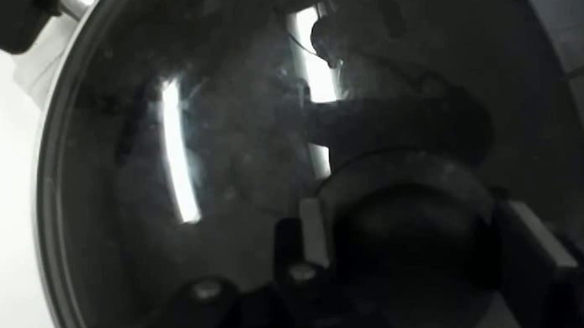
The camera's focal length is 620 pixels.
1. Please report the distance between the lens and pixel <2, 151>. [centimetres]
33.0 centimeters
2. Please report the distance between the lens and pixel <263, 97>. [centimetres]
21.8 centimeters
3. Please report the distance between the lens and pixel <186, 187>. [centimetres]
22.6 centimeters
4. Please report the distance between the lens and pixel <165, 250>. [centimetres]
23.1 centimeters
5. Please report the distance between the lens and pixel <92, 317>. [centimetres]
23.1 centimeters
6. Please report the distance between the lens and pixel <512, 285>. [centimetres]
15.1 centimeters
